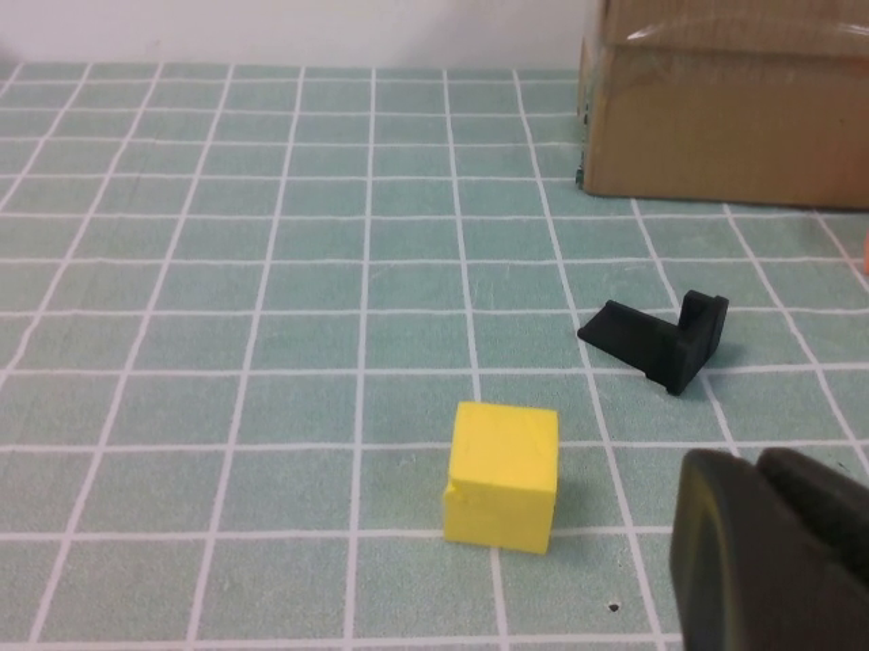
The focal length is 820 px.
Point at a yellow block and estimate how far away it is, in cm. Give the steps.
Location: (501, 475)
Edge pixels: (492, 547), (513, 406)
Apparent size = √((513 - 492)² + (547 - 406)²) = 143 px
Real size ≈ 4.8 cm
Distance from the camera = focal length · real size / apparent size = 820 · 4.8 / 143 = 27.5 cm
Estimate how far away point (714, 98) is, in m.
0.404
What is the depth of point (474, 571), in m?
0.274
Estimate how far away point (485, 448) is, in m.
0.268
